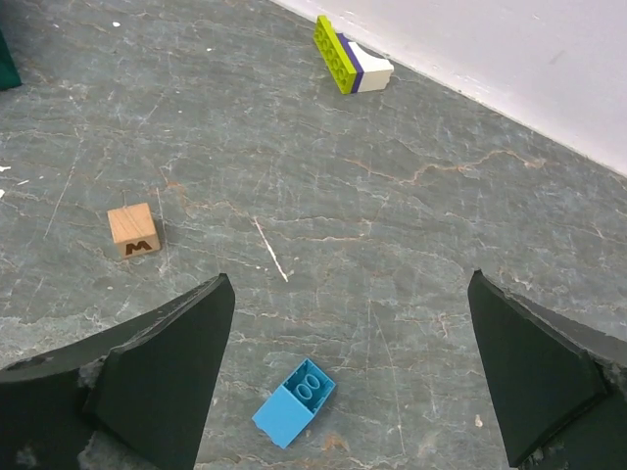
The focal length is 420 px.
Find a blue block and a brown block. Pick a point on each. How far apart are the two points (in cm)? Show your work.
Blue block: pixel (288, 410), depth ≈ 29.1 cm
Brown block: pixel (129, 220), depth ≈ 32.6 cm
Difference across the image ≈ 18.4 cm
Depth difference = 32.6 - 29.1 = 3.5 cm
Total distance = sqrt(difference across the image^2 + depth difference^2) = sqrt(18.4^2 + 3.5^2) = 18.7 cm
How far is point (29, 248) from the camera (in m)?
0.326
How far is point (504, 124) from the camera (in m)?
0.538
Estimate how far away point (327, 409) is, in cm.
32.8
